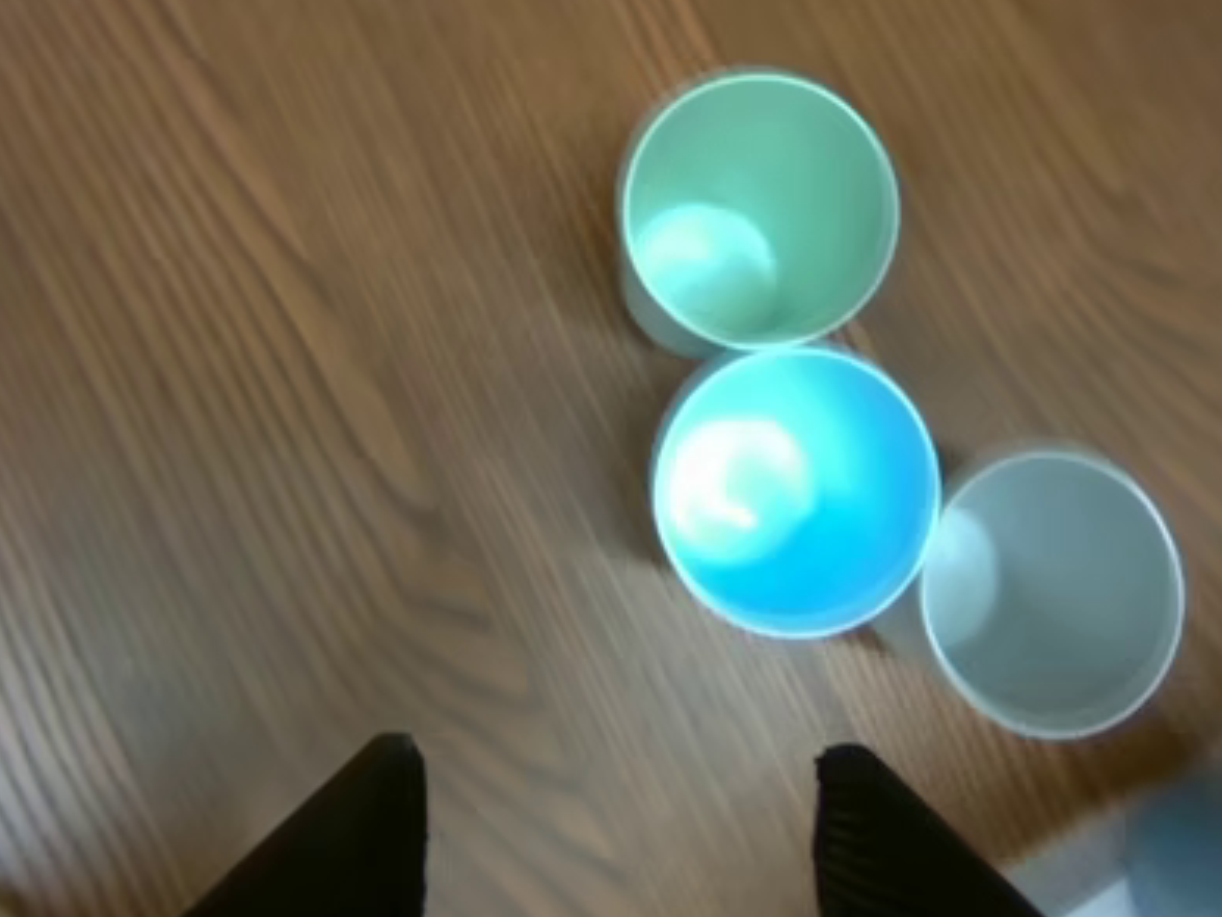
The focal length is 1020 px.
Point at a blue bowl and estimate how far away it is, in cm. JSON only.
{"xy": [796, 463], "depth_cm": 33.6}
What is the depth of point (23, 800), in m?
0.31
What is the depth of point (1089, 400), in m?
0.37
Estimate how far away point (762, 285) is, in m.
0.35
